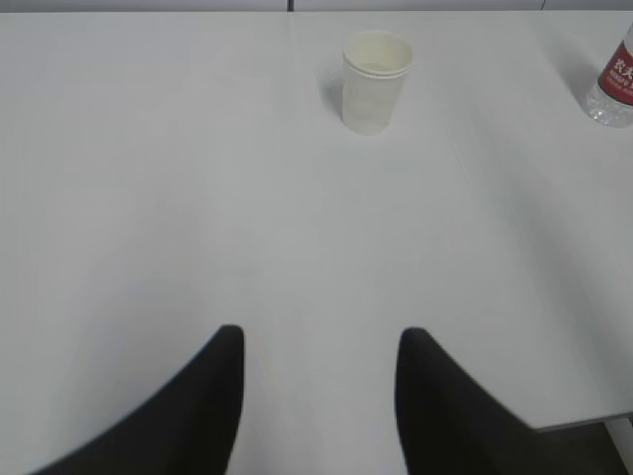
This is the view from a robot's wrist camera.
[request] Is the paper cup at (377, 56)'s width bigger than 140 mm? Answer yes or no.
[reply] No.
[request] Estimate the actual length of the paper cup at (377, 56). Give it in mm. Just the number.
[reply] 103
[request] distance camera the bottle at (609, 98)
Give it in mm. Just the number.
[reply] 536
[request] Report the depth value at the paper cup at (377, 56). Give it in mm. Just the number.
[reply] 506
